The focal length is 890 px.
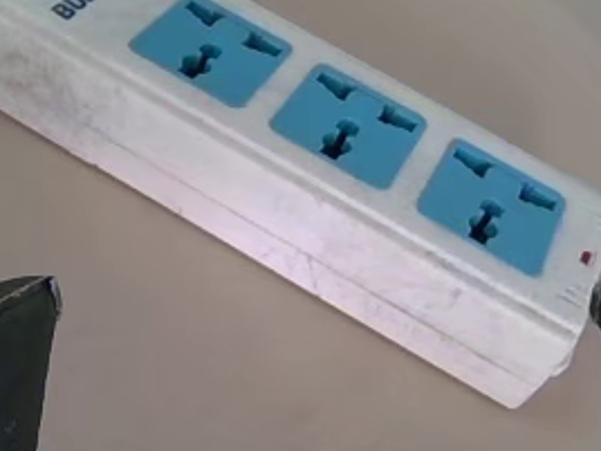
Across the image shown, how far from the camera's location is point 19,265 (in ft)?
0.713

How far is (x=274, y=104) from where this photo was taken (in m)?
0.231

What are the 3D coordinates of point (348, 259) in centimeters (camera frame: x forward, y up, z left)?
(22.6, -0.8, -1.2)

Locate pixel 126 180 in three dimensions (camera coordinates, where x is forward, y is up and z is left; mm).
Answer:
(240, 12, 48)

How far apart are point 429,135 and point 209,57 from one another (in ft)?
0.208

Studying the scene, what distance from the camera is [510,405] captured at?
9.19 inches

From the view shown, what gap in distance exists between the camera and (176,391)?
0.209 meters

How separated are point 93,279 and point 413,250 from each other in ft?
0.263

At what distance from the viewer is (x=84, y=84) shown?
227 mm

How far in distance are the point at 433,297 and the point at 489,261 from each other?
0.64 inches

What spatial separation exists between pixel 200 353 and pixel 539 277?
0.086 m

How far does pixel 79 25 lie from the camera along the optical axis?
228mm

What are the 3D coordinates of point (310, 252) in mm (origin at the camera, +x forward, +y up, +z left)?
(230, -7, -2)

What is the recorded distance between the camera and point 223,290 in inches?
9.15

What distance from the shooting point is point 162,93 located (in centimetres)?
22.2

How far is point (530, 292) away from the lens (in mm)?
218

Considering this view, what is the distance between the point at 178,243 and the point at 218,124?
0.037 meters

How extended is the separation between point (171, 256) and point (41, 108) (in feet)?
0.177
